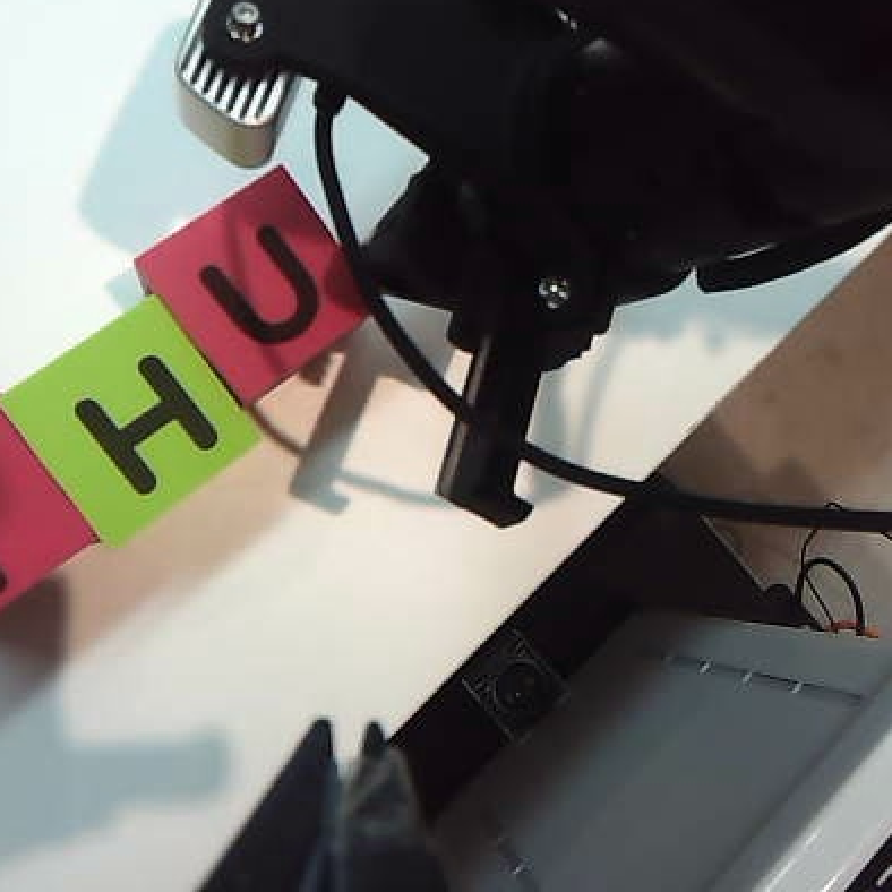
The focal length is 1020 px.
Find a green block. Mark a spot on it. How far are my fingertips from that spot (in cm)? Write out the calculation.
Where the fingertips would meet: at (344, 763), depth ≈ 9.5 cm
Green block: at (132, 422), depth ≈ 28.5 cm
Ahead = object depth − fingertip depth = 28.5 − 9.5 = 19.0 cm
Right of the fingertips ≈ -7.7 cm
Down from the fingertips ≈ -1.8 cm
Distance = √(ahead² + right² + down²) = √(19.0² + (-7.7)² + (-1.8)²) = 20.6 cm
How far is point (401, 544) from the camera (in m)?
0.348
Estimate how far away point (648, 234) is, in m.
0.220
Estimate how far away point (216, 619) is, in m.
0.332
